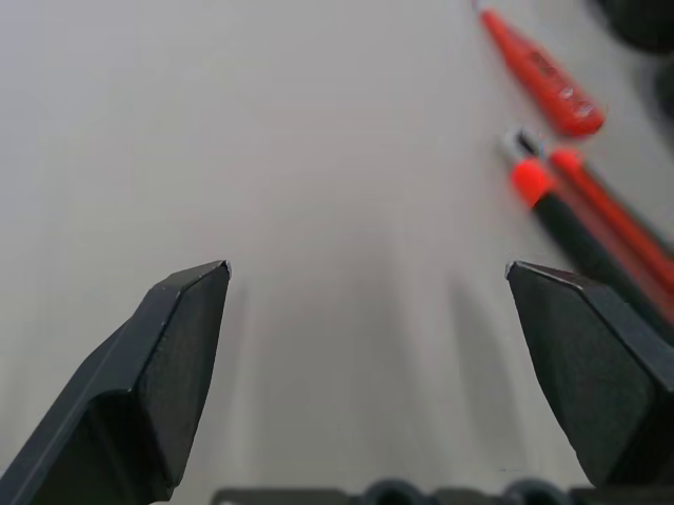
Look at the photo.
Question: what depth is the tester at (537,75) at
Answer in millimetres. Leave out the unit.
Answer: 196

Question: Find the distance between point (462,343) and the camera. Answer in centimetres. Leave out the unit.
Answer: 13.3

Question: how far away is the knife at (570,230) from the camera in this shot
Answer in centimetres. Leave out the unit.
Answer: 15.2

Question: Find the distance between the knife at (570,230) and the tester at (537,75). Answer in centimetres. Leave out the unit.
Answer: 8.9

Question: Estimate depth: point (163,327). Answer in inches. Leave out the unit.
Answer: 2.6

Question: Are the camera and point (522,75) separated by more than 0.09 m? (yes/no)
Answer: yes

